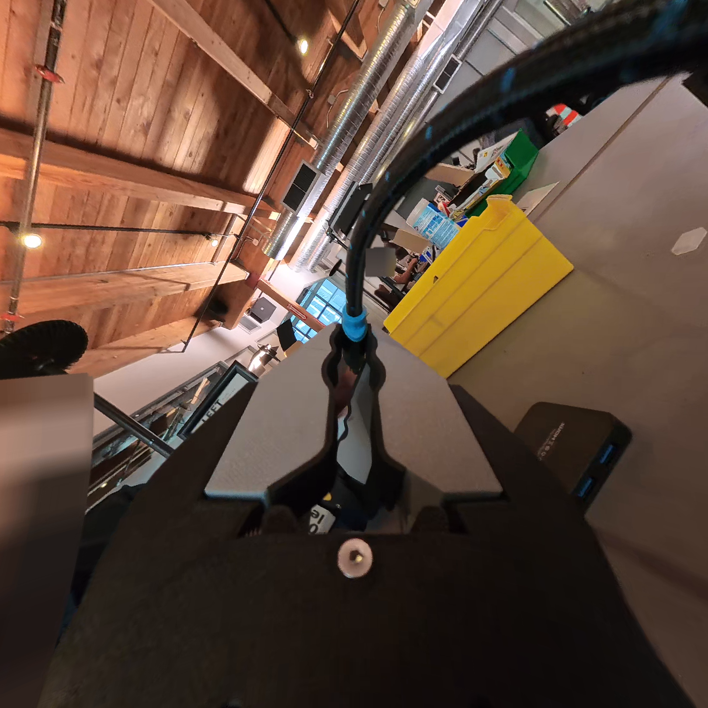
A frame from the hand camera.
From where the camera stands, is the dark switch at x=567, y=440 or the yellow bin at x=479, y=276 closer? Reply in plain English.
The closer one is the dark switch.
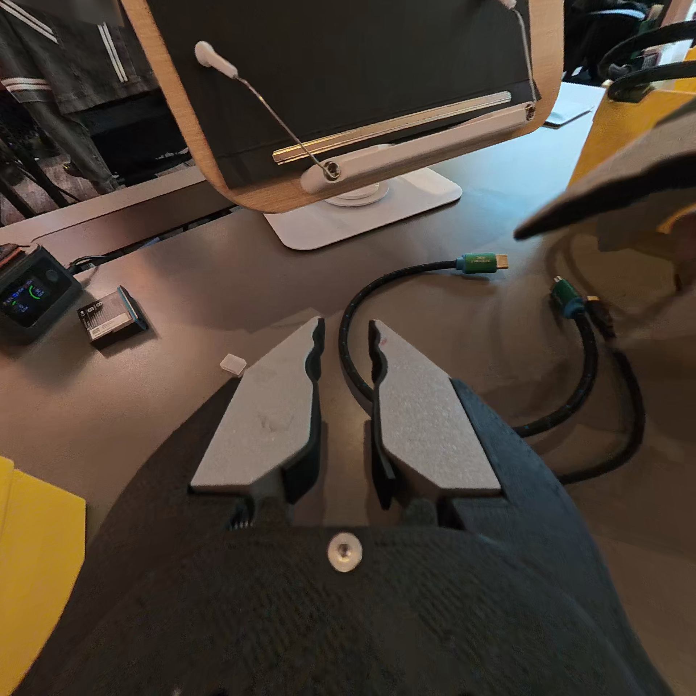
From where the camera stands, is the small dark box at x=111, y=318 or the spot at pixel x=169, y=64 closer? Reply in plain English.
The closer one is the spot at pixel x=169, y=64.
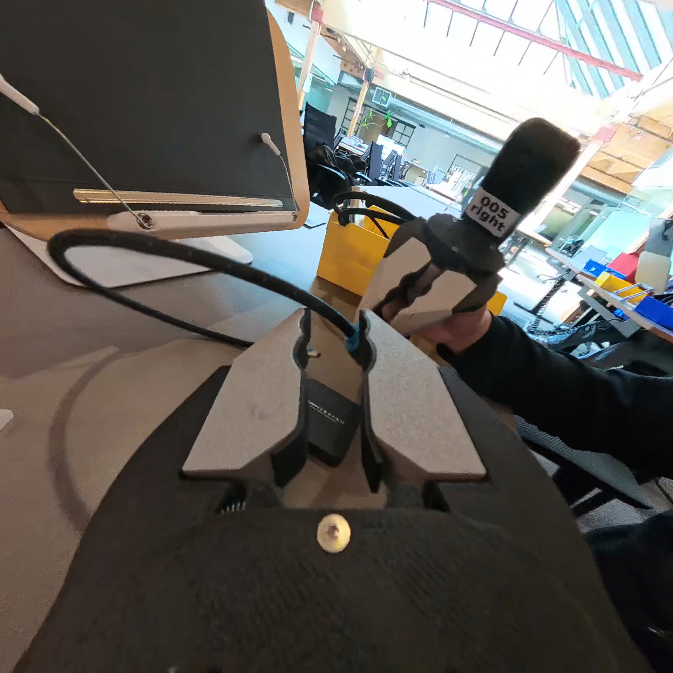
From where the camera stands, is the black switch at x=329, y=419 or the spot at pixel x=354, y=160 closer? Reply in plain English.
The closer one is the black switch at x=329, y=419.
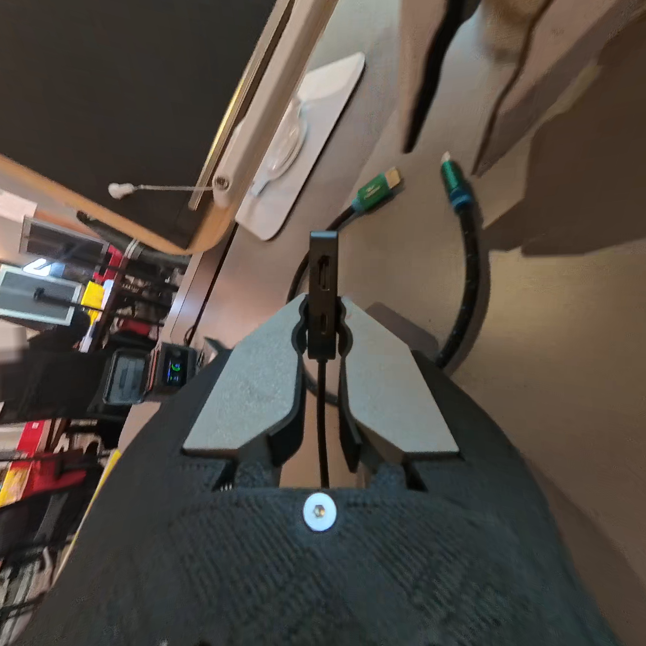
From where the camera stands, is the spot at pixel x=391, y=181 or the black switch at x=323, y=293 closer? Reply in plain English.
The closer one is the black switch at x=323, y=293.
